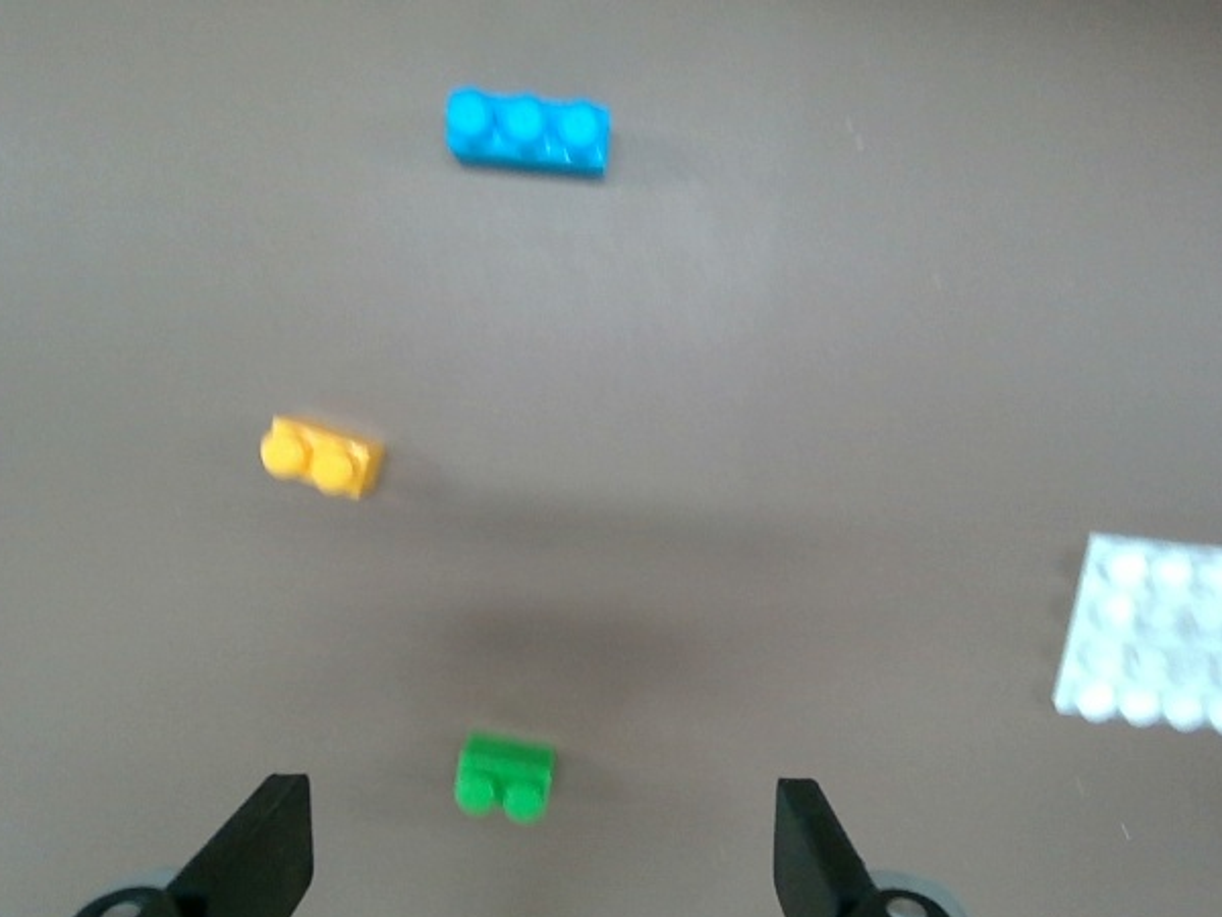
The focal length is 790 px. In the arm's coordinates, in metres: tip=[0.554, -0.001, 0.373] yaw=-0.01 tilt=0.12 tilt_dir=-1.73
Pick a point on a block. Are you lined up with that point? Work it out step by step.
Block: pixel (493, 131)
Spot straight below the gripper: (591, 473)
Offset right in the picture ≈ -0.051 m
Offset up in the picture ≈ 0.210 m
Picture right, in the arm's axes = (cos(yaw), sin(yaw)) = (cos(-0.01), sin(-0.01)) = (1.000, -0.010)
Picture up, in the arm's axes = (-sin(yaw), cos(yaw)) = (0.010, 1.000)
Move = offset right × picture right + offset up × picture up = -0.051 × (1.000, -0.010) + 0.210 × (0.010, 1.000) = (-0.049, 0.211) m
New position = tip + move = (0.554, -0.001) + (-0.049, 0.211) = (0.505, 0.210) m
Length of the move = √((-0.049)² + 0.211²) = 0.217 m
Lined up (within 0.02 m)? 0.217 ≥ 0.02, so no
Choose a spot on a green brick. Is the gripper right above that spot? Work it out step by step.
Green brick: pixel (506, 773)
Spot straight below the gripper: (591, 473)
Offset right in the picture ≈ -0.062 m
Offset up in the picture ≈ -0.197 m
Picture right, in the arm's axes = (cos(yaw), sin(yaw)) = (cos(-0.01), sin(-0.01)) = (1.000, -0.010)
Picture up, in the arm's axes = (-sin(yaw), cos(yaw)) = (0.010, 1.000)
Move = offset right × picture right + offset up × picture up = -0.062 × (1.000, -0.010) + (-0.197) × (0.010, 1.000) = (-0.064, -0.196) m
New position = tip + move = (0.554, -0.001) + (-0.064, -0.196) = (0.490, -0.197) m
Length of the move = √((-0.064)² + (-0.196)²) = 0.206 m
Lined up (within 0.02 m)? 0.206 ≥ 0.02, so no
